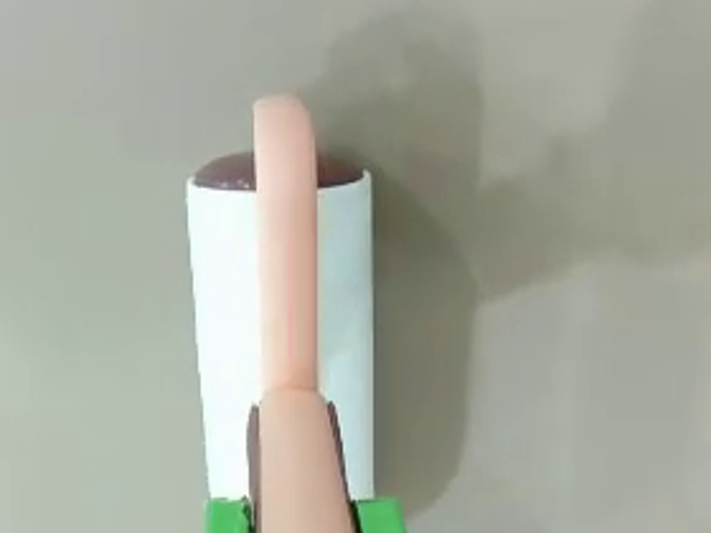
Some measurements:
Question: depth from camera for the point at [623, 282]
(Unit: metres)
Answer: 0.220

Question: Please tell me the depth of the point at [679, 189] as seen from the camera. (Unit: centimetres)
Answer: 21.0

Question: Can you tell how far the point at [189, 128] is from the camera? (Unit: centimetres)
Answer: 25.9

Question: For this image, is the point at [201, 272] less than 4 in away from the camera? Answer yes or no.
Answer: No

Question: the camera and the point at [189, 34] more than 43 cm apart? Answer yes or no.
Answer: No

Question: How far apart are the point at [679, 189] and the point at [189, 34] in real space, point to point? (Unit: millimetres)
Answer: 139

